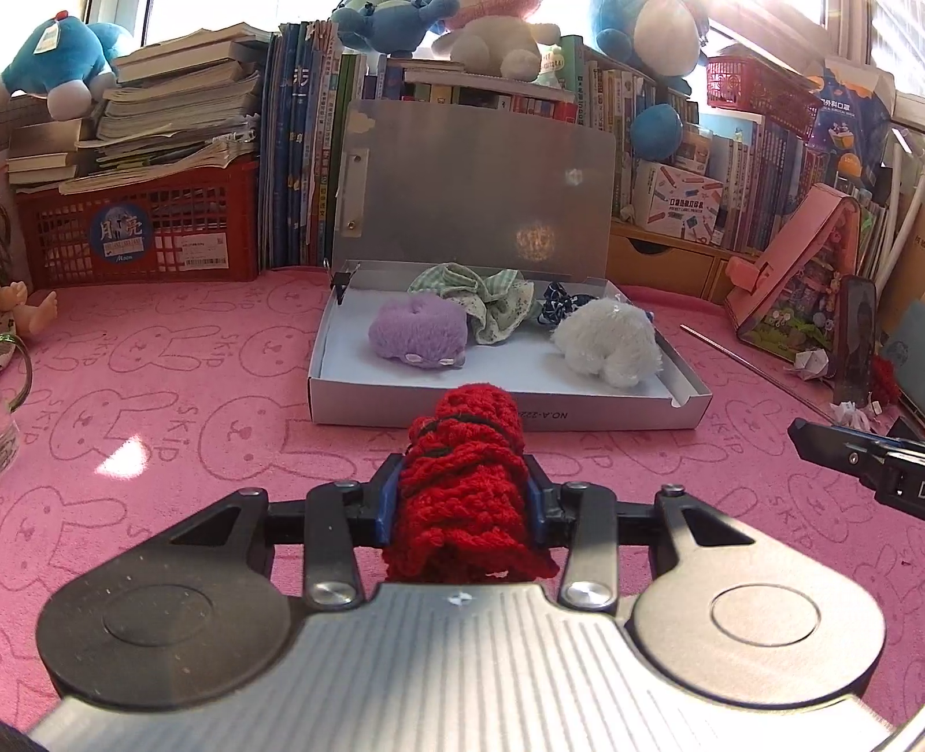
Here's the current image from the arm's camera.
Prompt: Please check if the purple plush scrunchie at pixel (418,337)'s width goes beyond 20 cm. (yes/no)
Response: no

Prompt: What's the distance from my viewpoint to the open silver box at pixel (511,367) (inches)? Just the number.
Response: 14.0

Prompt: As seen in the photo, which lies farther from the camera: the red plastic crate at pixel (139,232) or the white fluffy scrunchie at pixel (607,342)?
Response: red plastic crate

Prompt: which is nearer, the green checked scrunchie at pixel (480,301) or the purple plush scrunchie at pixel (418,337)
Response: purple plush scrunchie

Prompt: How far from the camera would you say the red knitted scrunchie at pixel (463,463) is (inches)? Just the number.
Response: 4.8

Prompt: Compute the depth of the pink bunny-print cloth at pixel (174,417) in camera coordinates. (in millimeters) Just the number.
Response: 247

